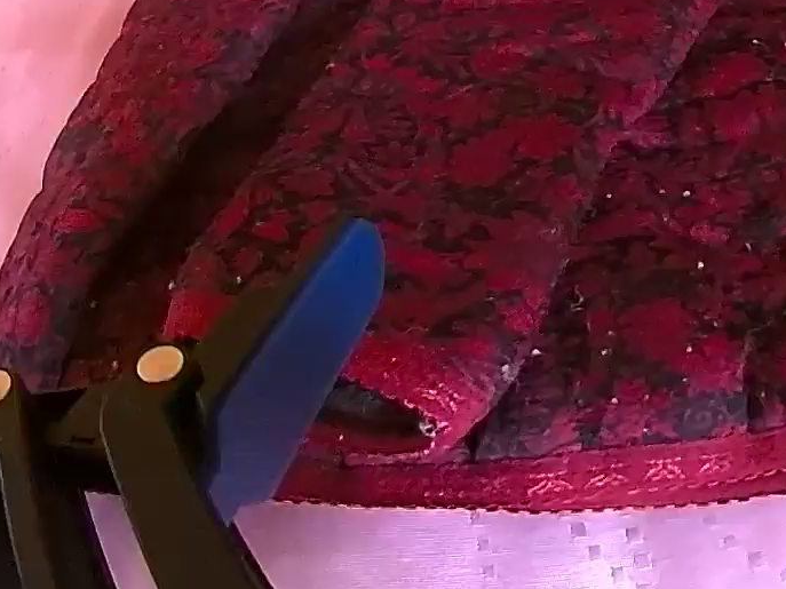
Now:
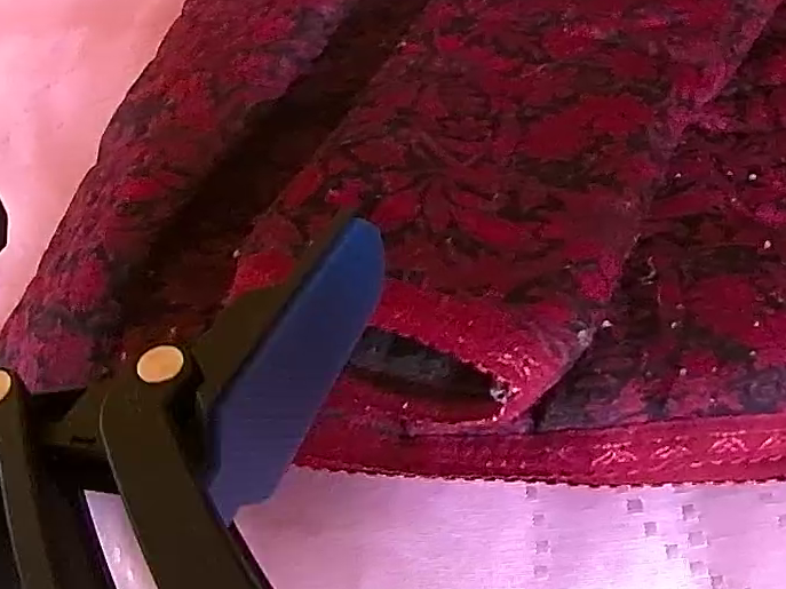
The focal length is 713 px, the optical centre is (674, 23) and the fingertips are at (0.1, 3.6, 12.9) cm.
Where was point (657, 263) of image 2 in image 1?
[585, 290]
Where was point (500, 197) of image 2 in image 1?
[425, 226]
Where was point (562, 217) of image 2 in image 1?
[486, 246]
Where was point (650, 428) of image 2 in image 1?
[584, 456]
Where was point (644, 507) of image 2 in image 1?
[588, 530]
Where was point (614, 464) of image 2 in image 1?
[551, 493]
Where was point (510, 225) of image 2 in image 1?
[435, 256]
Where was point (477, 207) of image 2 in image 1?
[402, 237]
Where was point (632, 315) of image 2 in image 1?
[561, 342]
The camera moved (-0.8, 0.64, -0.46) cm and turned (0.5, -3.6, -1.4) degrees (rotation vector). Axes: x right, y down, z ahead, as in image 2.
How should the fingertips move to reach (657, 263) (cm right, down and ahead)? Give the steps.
Match in image 1: (585, 290)
Lens distortion: too large to triangulate
Depth ≈ 16.3 cm
Right of the camera ≈ -0.4 cm
Down from the camera ≈ 5.7 cm
From the fingertips = (right, down, depth) − fingertips = (-0.4, 5.7, 16.3) − (0.1, 3.6, 12.9) = (-0.5, 2.1, 3.4) cm
Between the fingers? no
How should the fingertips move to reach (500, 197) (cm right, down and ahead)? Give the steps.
Match in image 1: (425, 226)
Lens distortion: too large to triangulate
Depth ≈ 15.7 cm
Right of the camera ≈ -4.0 cm
Down from the camera ≈ 4.0 cm
From the fingertips = (right, down, depth) − fingertips = (-4.0, 4.0, 15.7) − (0.1, 3.6, 12.9) = (-4.1, 0.4, 2.8) cm
Between the fingers? no
